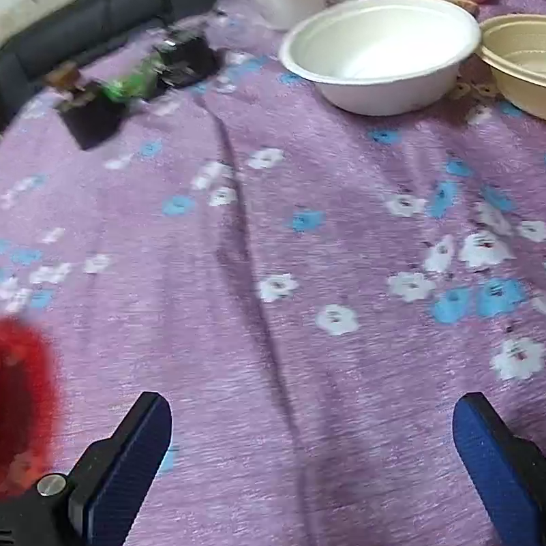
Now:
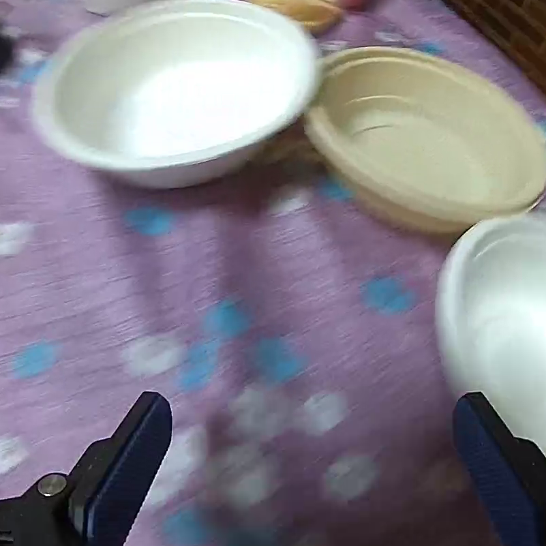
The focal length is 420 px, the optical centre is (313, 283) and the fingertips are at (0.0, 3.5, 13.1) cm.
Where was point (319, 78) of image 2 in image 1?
[480, 33]
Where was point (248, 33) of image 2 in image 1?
[422, 14]
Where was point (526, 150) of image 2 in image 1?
out of view
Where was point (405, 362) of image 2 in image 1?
out of view
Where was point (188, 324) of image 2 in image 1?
[426, 184]
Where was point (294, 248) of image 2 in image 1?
[491, 141]
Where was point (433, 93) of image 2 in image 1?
out of view
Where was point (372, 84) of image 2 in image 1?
[517, 41]
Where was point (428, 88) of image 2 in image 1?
out of view
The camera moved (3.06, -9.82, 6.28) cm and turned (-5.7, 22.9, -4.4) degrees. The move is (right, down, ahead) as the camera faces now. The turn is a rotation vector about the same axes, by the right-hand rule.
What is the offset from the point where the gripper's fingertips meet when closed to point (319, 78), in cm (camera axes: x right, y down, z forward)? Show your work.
Same point in image 1: (480, 33)
Lens distortion: too large to triangulate
Depth ≈ 19.4 cm
Right of the camera ≈ 0.3 cm
Down from the camera ≈ -10.3 cm
Offset = (right, down, depth) - fingertips = (0.3, -10.3, 19.4) - (0.0, 3.5, 13.1) = (0.3, -13.8, 6.3) cm
Between the fingers? no
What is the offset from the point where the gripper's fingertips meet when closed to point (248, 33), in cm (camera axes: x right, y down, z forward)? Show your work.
Same point in image 1: (422, 14)
Lens distortion: too large to triangulate
Depth ≈ 22.5 cm
Right of the camera ≈ -4.0 cm
Down from the camera ≈ -15.5 cm
Offset = (right, down, depth) - fingertips = (-4.0, -15.5, 22.5) - (0.0, 3.5, 13.1) = (-4.0, -19.0, 9.4) cm
Between the fingers? no
